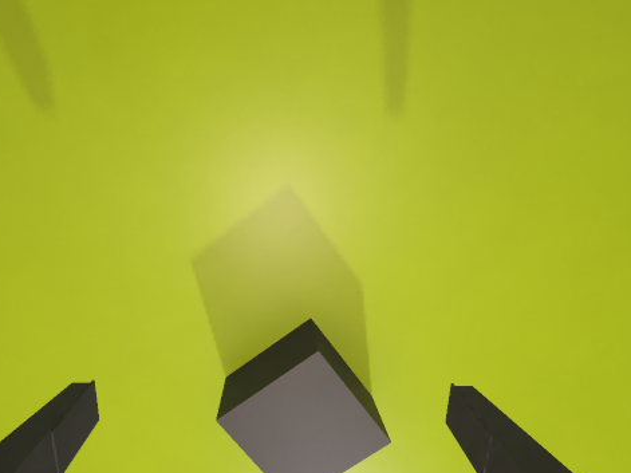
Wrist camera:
how far is the spot at (410,110) in front of gripper along the direction its pointing

54 millimetres ahead.

Please say distance from gripper finger tip until the block.

29 millimetres, roughly.

how far do I still have to push forward to be even with the spot at (322,294)

Around 52 millimetres to go.

gripper pushed 100 millimetres where it points... still short of the spot at (524,257)?

no

aim check on the spot at (322,294), tolerance 11 millimetres

no

left/right distance from the fingertips to the spot at (410,110)

Roughly 52 millimetres right.

Estimate the left/right move needed to align the gripper with the spot at (524,257).

From here, 104 millimetres right.

